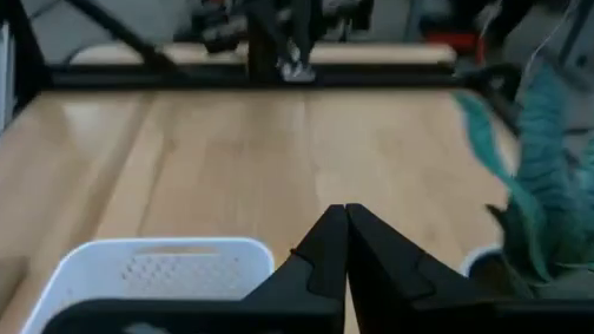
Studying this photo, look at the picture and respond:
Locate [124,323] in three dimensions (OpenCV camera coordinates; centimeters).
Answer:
(-1.6, 1.4, 3.5)

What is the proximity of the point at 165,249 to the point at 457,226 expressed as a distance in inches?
11.65

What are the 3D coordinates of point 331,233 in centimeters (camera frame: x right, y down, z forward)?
(0.8, 1.4, 8.3)

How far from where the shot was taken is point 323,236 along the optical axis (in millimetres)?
81

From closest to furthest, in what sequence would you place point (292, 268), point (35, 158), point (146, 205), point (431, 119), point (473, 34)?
point (292, 268), point (146, 205), point (35, 158), point (431, 119), point (473, 34)

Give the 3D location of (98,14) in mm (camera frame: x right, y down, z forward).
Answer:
(-267, -205, 505)

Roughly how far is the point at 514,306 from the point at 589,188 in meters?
0.237

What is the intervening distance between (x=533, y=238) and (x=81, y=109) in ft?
1.820

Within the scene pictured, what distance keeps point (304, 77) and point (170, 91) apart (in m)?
0.207

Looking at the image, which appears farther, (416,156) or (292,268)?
(416,156)

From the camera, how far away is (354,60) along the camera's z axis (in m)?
0.638

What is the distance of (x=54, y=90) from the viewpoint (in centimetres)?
56.6

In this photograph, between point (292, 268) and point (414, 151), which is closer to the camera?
point (292, 268)

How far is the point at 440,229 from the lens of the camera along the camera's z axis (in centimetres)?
40.1

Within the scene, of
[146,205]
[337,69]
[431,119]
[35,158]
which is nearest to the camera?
[146,205]

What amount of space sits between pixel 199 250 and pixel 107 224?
15.3 cm

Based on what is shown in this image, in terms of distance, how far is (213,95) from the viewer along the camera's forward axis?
1.892ft

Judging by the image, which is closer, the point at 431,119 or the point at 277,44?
the point at 277,44

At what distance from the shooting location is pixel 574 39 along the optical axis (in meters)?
2.367

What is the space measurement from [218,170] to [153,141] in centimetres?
10.3

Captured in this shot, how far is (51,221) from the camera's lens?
1.260 ft

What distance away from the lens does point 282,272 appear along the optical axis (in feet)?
0.216

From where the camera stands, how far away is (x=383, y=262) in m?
0.069
